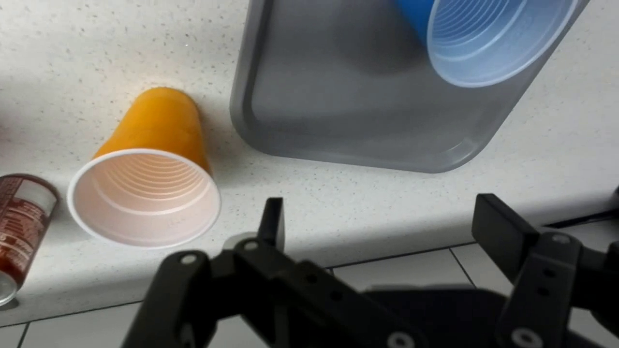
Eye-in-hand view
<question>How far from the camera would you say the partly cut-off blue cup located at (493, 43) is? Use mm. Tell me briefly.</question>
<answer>Maybe 248 mm.</answer>
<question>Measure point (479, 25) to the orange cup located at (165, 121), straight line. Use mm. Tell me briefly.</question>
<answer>240 mm or so.</answer>
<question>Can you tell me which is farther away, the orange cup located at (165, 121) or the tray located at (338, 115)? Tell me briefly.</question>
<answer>The tray, I'd say.</answer>
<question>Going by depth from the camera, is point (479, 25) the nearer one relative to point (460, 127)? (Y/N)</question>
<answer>Y.</answer>
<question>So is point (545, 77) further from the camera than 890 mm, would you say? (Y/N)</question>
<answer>N.</answer>
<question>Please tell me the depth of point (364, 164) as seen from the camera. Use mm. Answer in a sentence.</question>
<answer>It's roughly 406 mm from the lens.</answer>
